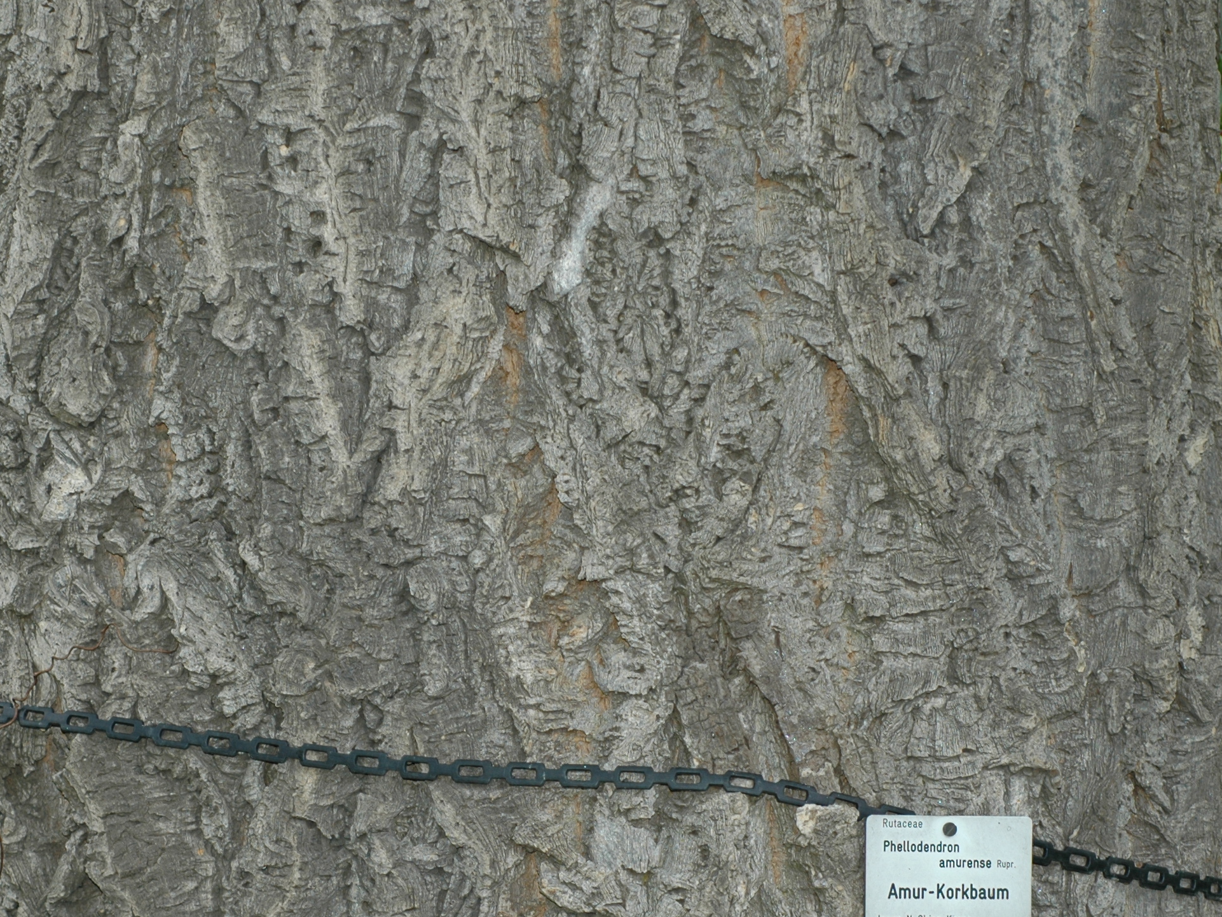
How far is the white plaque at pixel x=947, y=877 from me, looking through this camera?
Close to 1.155 m.

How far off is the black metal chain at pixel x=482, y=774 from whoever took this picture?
Depth: 1.146 m.

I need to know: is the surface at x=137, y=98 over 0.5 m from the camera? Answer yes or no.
yes

